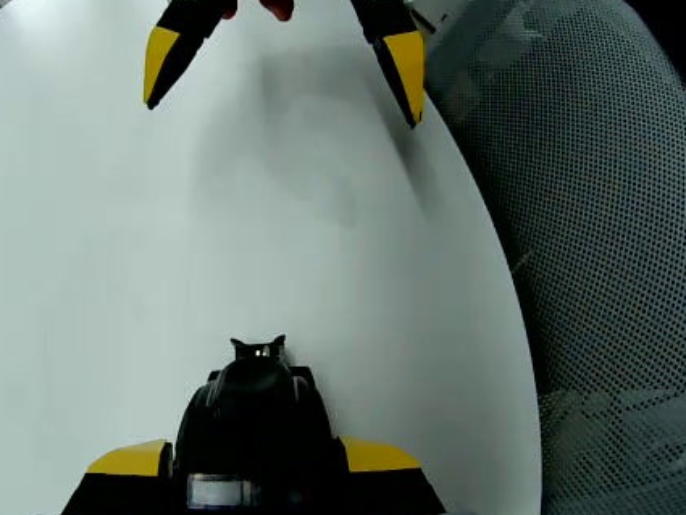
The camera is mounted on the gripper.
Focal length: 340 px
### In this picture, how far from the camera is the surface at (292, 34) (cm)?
32.3

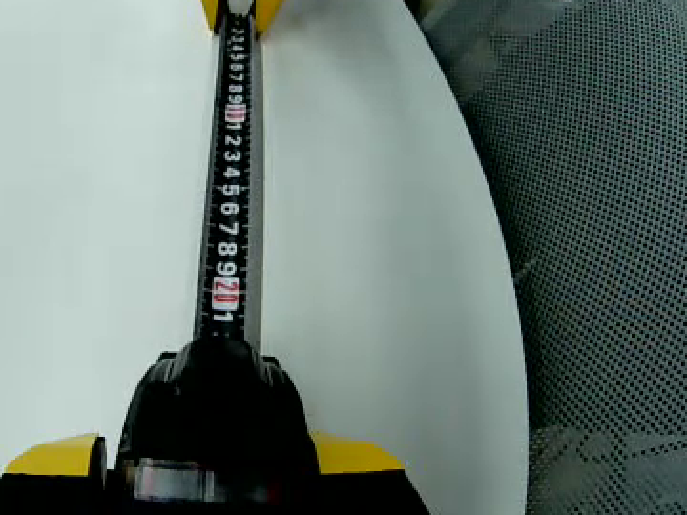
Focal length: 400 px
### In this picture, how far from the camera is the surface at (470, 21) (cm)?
29.6

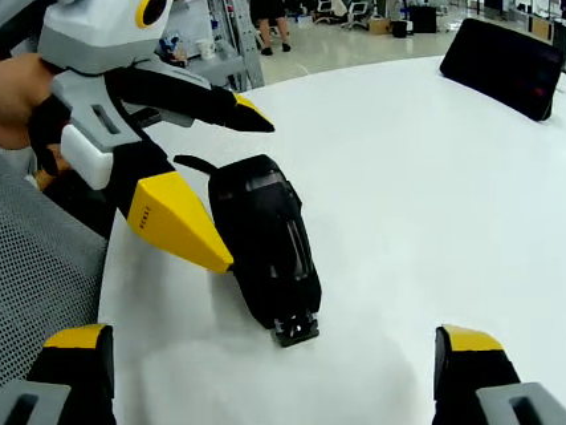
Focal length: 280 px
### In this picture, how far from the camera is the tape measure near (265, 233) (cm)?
13.8

